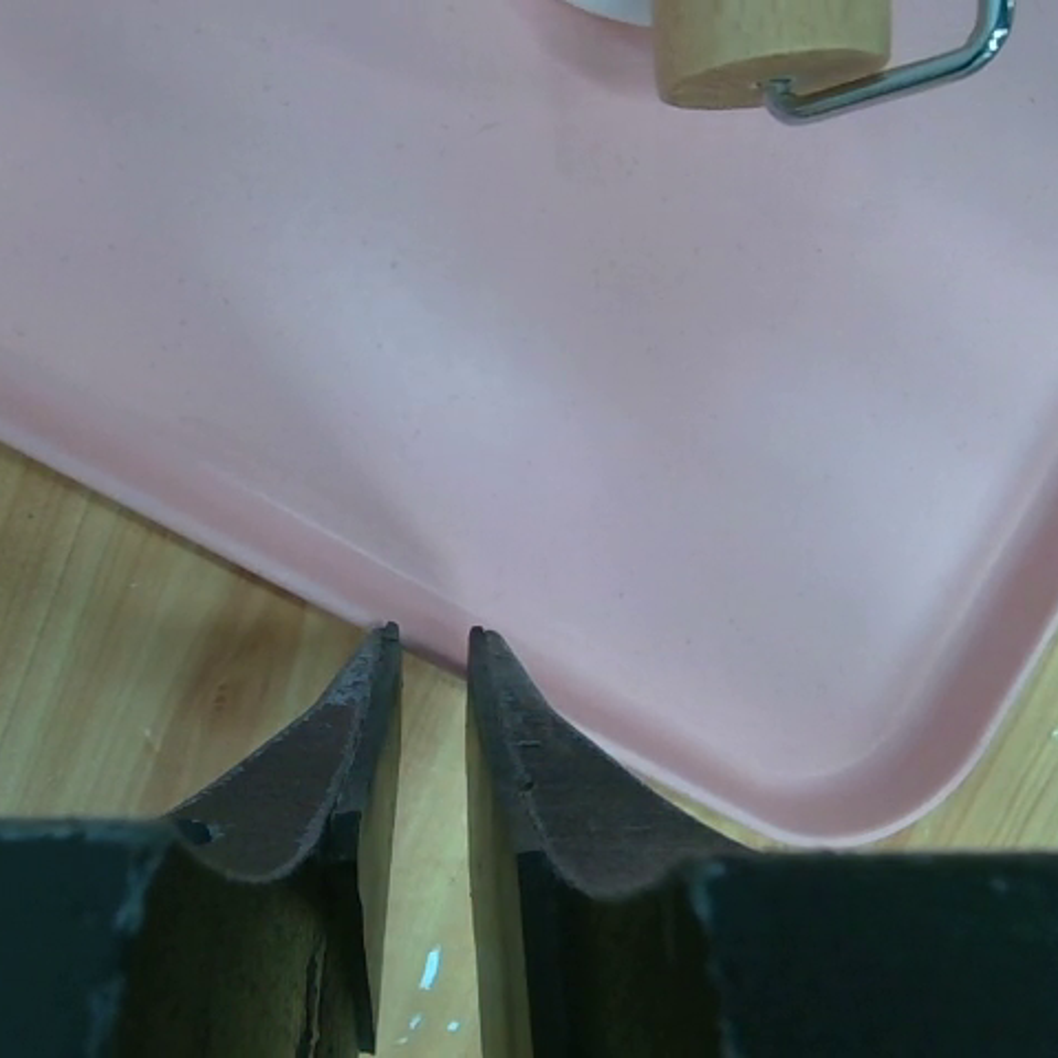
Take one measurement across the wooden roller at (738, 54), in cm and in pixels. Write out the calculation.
Physical span ~ 2.9 cm
Edge pixels: (655, 54), (889, 54)
Apparent span = 889 - 655 = 234 px
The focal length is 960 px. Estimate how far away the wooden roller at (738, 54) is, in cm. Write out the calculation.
Distance = focal length * physical span / apparent span = 960 * 2.9 / 234 = 11.9 cm
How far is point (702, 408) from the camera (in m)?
0.170
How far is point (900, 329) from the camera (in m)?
0.177
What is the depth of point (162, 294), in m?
0.147
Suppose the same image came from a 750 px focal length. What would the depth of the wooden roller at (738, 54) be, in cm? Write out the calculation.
Distance = focal length * physical span / apparent span = 750 * 2.9 / 234 = 9.3 cm
